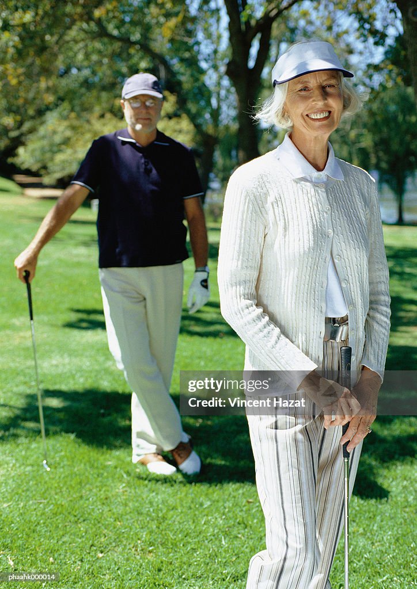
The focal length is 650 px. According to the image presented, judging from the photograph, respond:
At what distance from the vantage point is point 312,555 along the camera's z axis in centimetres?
204

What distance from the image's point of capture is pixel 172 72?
56.1 ft

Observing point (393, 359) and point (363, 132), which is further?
point (363, 132)

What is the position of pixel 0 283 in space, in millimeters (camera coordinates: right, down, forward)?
(-3428, -185, 10672)

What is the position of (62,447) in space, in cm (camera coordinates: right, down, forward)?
(-99, 104, 438)

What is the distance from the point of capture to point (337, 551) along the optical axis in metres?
3.30

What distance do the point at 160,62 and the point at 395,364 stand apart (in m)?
11.7

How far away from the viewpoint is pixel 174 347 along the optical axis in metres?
4.20

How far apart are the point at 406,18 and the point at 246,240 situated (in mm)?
3589

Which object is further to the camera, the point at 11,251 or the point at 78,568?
the point at 11,251

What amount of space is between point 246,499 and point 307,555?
5.74 ft

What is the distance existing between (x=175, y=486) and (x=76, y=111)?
2278 cm

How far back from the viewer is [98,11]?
11.9 m

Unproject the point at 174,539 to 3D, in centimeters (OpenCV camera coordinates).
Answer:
(-18, 127, 334)

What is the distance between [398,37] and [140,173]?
695 cm

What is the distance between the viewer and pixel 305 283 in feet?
6.80

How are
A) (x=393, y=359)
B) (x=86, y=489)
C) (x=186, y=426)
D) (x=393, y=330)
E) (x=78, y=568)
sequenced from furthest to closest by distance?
(x=393, y=330), (x=393, y=359), (x=186, y=426), (x=86, y=489), (x=78, y=568)

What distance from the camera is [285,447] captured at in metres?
2.08

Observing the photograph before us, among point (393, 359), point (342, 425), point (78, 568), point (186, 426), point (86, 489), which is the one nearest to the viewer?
point (342, 425)

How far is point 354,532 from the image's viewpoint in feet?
11.3

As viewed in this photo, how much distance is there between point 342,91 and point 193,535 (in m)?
2.34

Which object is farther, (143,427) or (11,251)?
(11,251)

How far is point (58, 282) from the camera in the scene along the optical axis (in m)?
11.1
